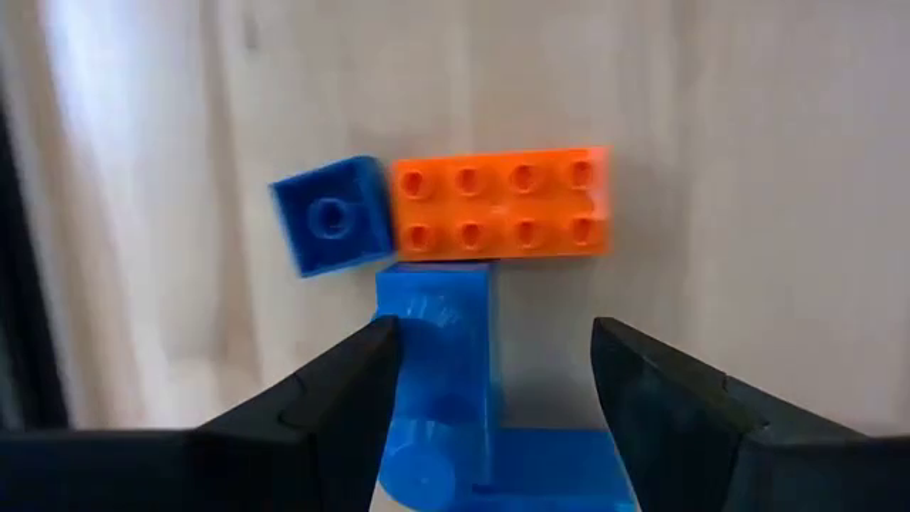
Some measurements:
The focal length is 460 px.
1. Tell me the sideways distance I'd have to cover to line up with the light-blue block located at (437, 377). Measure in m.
0.015 to the left
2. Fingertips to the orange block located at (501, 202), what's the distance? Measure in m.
0.039
